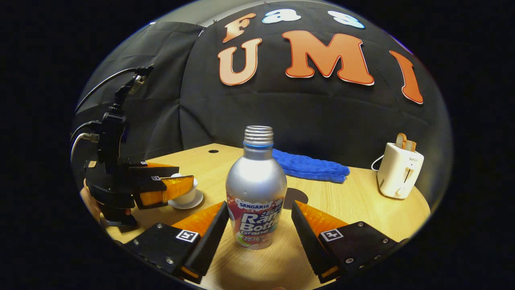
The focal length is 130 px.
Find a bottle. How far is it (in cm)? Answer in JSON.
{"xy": [256, 193], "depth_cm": 10.4}
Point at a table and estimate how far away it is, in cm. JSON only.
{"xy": [354, 201], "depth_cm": 26.5}
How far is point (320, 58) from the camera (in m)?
0.341
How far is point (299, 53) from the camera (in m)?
0.375
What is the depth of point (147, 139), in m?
0.674
